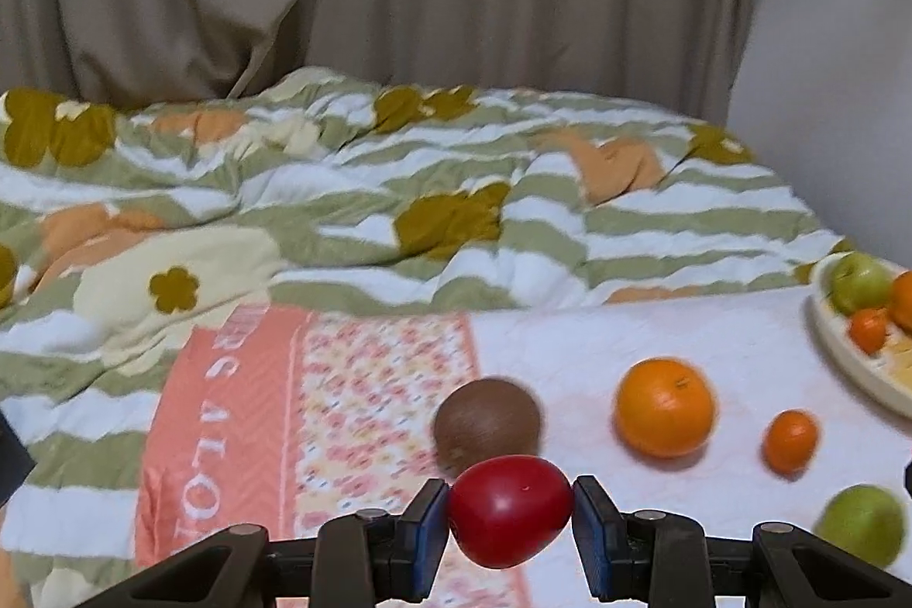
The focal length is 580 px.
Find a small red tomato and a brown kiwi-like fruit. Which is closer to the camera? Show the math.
Small red tomato: pixel (511, 505), depth ≈ 13.5 cm
Brown kiwi-like fruit: pixel (489, 417), depth ≈ 28.4 cm
Depths: 13.5 < 28.4
Closer to the camera: small red tomato
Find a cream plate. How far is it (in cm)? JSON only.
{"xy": [868, 371], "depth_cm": 35.4}
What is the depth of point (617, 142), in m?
1.03
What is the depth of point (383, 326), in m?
0.38
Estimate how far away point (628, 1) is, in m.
1.28
